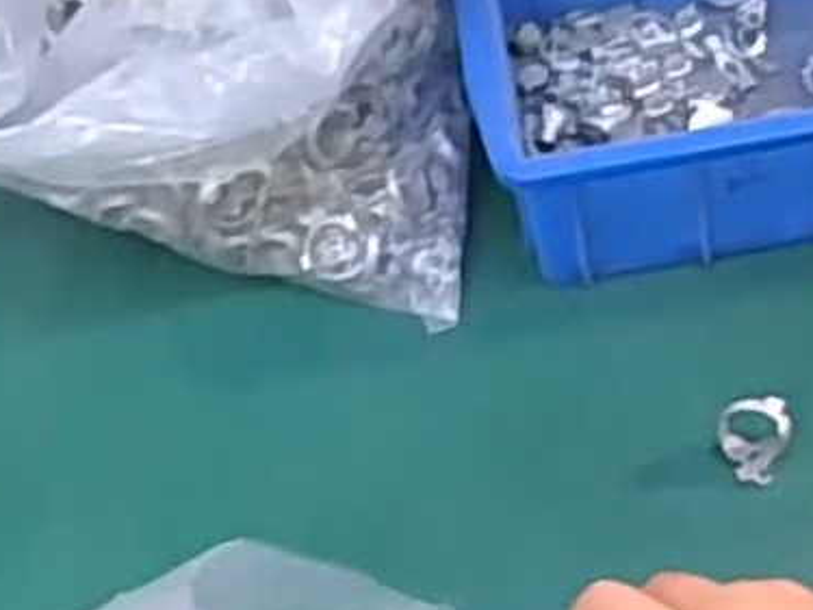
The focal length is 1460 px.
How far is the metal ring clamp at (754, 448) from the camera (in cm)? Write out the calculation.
Opposite edges: (759, 395), (759, 486)
Physical span ≈ 3.1 cm
Apparent span = 486 − 395 = 91 px
Distance = focal length × physical span ÷ apparent span = 1460 × 3.1 ÷ 91 = 49.7 cm
